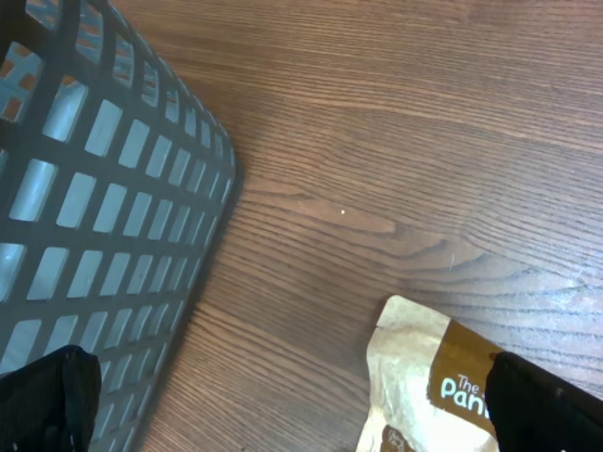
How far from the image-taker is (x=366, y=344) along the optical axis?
1.041 ft

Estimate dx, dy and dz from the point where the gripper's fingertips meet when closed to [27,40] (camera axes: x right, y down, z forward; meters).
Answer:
(-0.092, -0.099, 0.044)

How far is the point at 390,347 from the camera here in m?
0.277

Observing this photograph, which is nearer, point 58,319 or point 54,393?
point 54,393

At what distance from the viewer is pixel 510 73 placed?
315mm

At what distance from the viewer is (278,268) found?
0.349 m

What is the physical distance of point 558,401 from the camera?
72 mm

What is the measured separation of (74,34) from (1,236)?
8.5cm

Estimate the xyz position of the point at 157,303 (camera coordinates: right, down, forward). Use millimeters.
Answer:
(-101, 54, 283)

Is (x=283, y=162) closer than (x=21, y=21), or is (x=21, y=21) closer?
(x=21, y=21)

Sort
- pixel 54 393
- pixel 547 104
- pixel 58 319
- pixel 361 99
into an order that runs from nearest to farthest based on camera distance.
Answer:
pixel 54 393 < pixel 58 319 < pixel 547 104 < pixel 361 99

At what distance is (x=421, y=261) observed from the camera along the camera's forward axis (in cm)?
31.4

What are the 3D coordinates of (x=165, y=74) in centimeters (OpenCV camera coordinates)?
(-7.6, -8.4, 22.4)

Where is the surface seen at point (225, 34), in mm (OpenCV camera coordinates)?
(-76, -191, 403)

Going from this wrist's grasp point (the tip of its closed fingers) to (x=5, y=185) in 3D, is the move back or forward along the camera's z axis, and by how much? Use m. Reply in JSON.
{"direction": "forward", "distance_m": 0.053}

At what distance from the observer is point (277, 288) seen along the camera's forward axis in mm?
347

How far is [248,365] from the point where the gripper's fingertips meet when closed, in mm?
267

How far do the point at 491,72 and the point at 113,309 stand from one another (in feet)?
1.051

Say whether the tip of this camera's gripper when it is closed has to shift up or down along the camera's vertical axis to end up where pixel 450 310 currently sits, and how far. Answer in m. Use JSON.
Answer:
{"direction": "down", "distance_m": 0.028}

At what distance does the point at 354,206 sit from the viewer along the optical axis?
1.103ft

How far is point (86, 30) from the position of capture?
16.4 centimetres

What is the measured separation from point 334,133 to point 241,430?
0.263 metres

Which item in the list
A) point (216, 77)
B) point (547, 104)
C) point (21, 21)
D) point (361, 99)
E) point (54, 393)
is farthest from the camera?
point (216, 77)

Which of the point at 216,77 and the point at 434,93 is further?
the point at 216,77

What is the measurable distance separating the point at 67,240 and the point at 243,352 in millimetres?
200

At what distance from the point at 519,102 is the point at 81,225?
1.013 feet

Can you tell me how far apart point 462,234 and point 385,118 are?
113 mm
